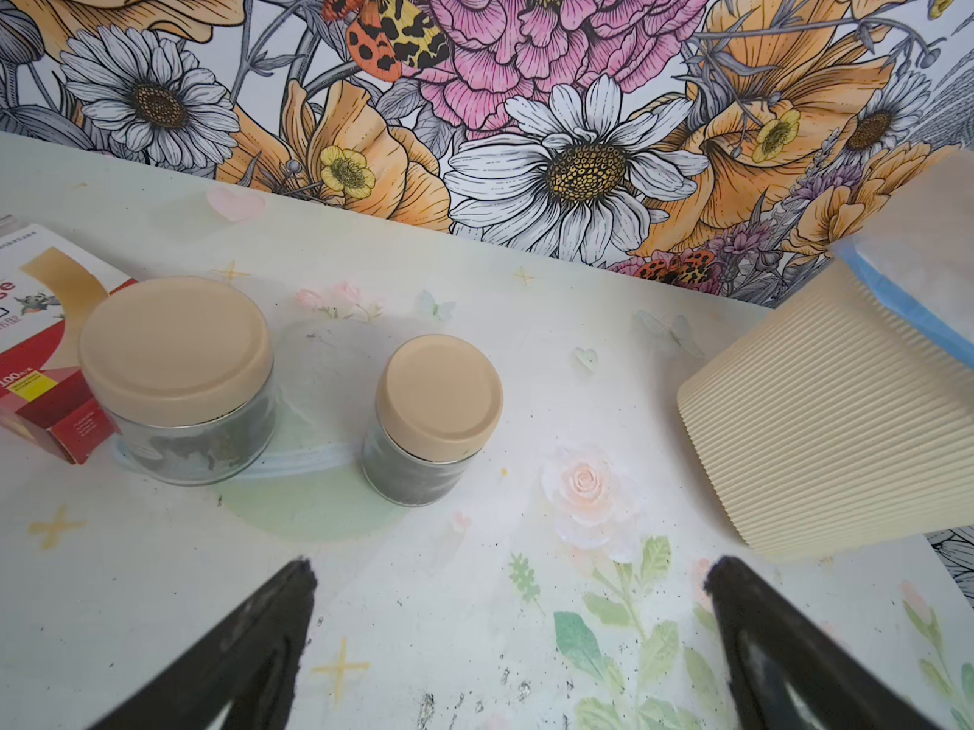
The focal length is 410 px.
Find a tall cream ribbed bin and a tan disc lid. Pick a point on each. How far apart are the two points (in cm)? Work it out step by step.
Tall cream ribbed bin: pixel (857, 442), depth ≈ 33.0 cm
Tan disc lid: pixel (439, 391), depth ≈ 26.5 cm
Offset in the image plane ≈ 32.7 cm
Depth offset = 33.0 − 26.5 = 6.5 cm
Straight-line distance = √(offset in the image plane² + depth offset²) = √(32.7² + 6.5²) = 33.3 cm
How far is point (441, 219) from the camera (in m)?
0.53
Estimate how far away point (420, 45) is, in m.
0.39
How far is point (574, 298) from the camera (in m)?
0.57
